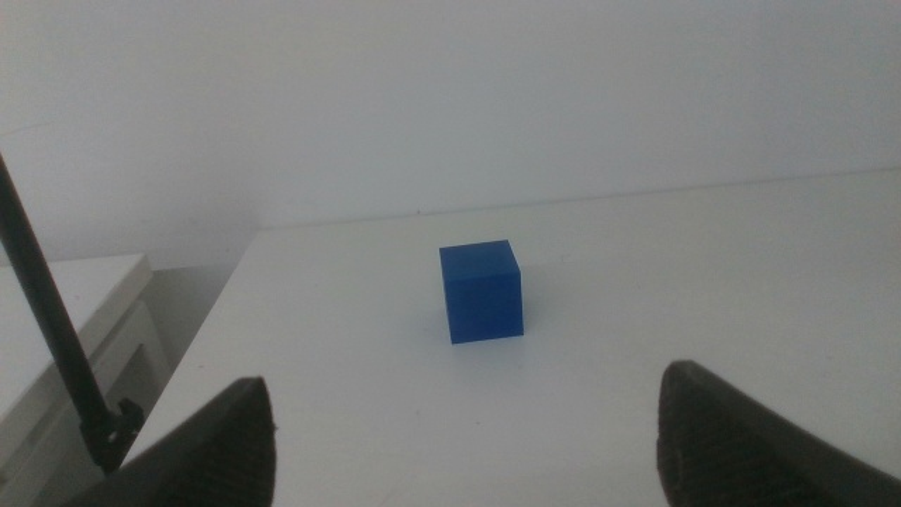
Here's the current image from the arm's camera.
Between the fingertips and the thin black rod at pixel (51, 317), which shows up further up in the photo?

The thin black rod at pixel (51, 317).

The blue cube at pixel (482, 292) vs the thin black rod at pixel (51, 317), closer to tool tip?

The blue cube.

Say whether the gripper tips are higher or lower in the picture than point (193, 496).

Higher.

